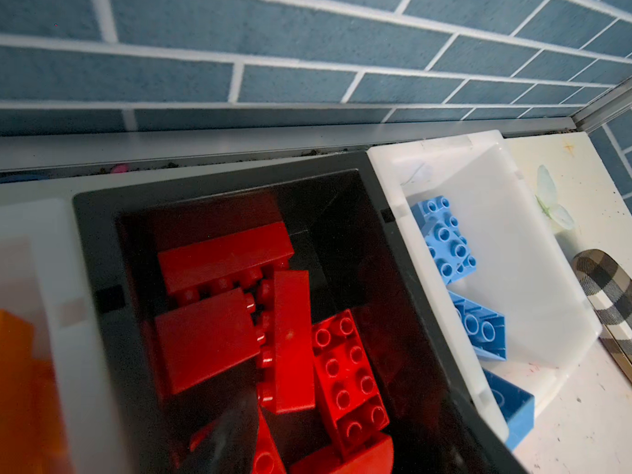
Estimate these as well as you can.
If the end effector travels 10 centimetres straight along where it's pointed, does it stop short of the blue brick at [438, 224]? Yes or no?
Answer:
Yes
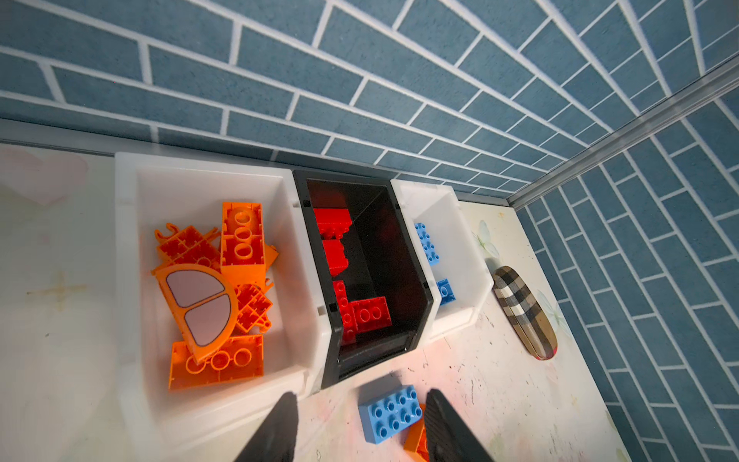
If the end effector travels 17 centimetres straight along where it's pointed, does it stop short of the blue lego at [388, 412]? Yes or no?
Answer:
No
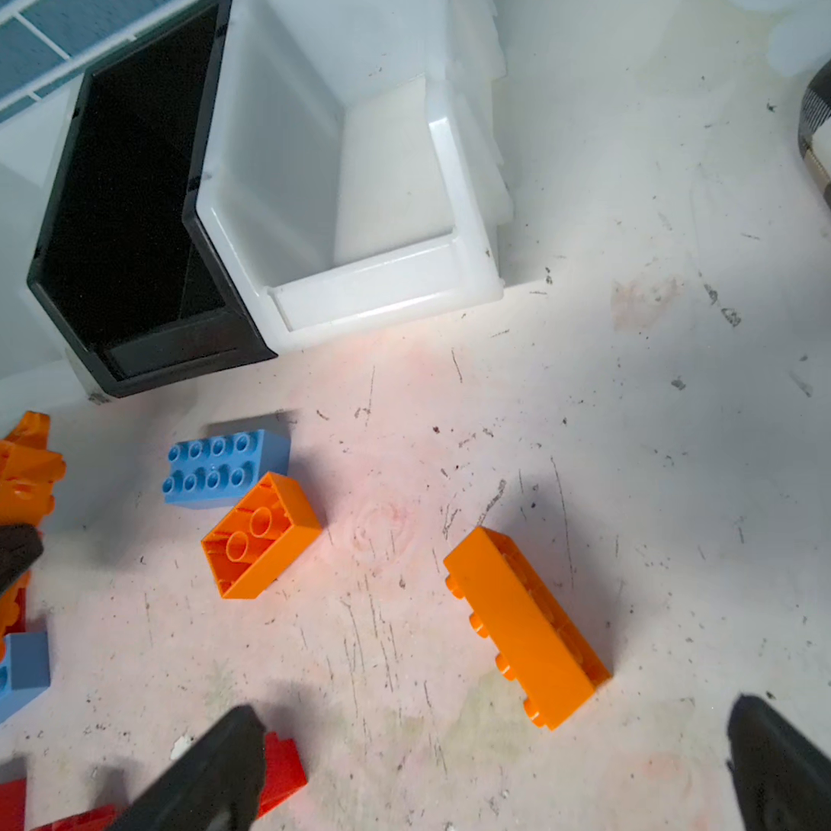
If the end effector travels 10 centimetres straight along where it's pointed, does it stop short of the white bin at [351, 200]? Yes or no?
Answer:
Yes
